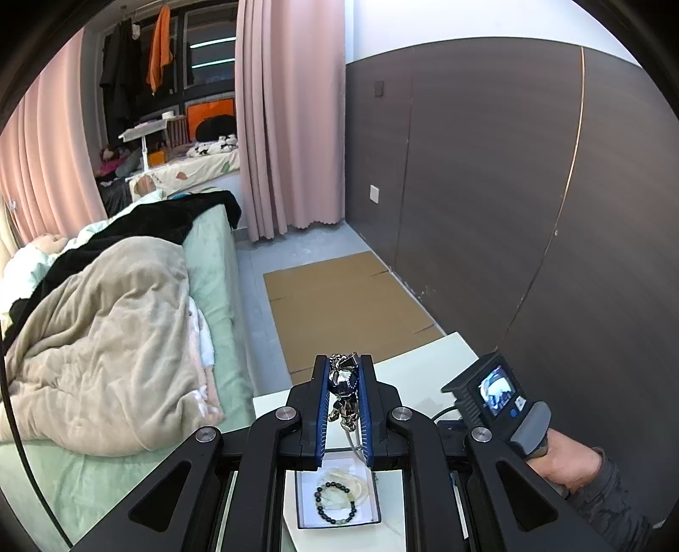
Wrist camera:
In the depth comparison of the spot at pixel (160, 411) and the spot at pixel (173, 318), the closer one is the spot at pixel (160, 411).
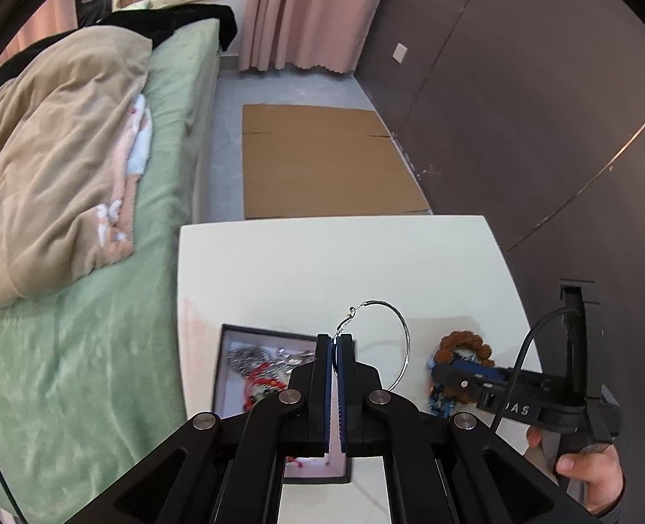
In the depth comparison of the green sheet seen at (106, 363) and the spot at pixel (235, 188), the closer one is the green sheet seen at (106, 363).
